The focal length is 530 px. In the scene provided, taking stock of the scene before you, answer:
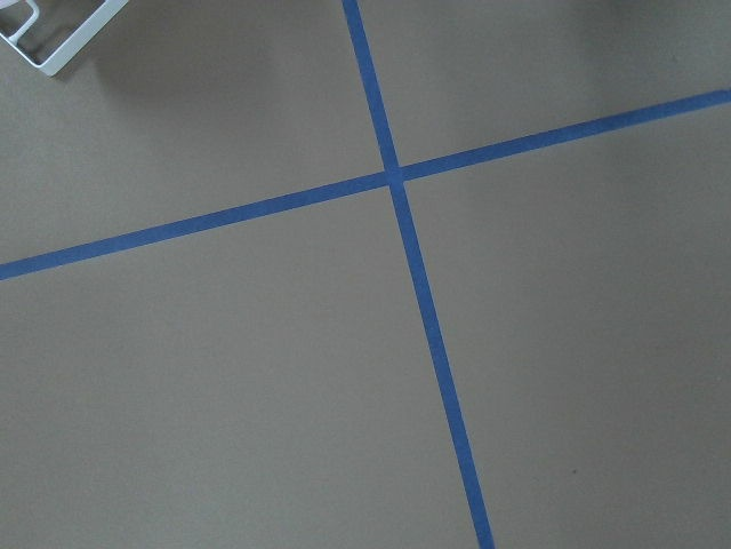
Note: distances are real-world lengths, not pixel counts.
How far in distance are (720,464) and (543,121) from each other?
0.847 feet

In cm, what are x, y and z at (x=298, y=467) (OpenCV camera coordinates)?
(-4.4, 12.4, 34.9)

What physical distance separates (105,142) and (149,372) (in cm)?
15.5

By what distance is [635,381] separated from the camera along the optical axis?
354 mm

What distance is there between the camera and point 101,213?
0.351 meters

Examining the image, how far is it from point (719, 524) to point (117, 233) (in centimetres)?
44.5

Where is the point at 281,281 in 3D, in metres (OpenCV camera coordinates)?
(-0.056, 0.003, 0.352)

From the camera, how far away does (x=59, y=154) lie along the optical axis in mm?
351

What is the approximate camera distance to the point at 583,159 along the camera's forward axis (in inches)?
14.02

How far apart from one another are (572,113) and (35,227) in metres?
0.365

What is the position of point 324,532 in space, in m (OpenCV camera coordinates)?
(-0.027, 0.167, 0.349)

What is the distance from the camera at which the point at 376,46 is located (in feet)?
1.167

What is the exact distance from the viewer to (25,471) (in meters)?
0.347

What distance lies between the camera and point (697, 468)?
35.3 centimetres

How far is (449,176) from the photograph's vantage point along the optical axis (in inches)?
13.96

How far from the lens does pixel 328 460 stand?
35.0cm

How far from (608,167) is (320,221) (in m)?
0.196

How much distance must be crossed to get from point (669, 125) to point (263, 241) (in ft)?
0.932
